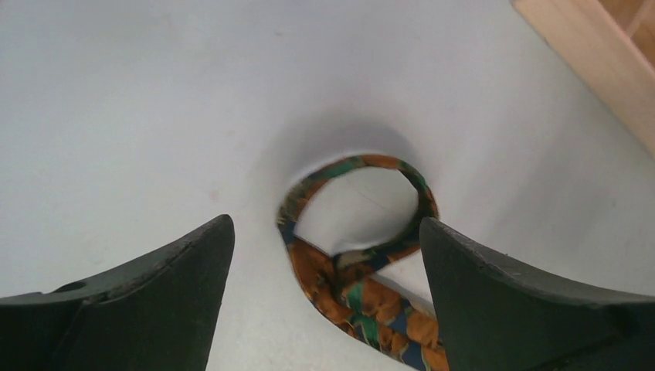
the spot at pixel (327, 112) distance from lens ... 26.7 centimetres.
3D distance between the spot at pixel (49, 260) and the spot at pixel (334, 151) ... 21.6 centimetres.
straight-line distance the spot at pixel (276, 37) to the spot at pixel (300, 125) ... 6.8 centimetres.
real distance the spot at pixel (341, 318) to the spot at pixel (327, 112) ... 16.8 centimetres.
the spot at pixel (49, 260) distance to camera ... 22.4 centimetres.
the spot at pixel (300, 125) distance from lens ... 26.2 centimetres.
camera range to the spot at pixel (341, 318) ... 27.2 centimetres.
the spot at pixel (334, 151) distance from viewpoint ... 27.2 centimetres.
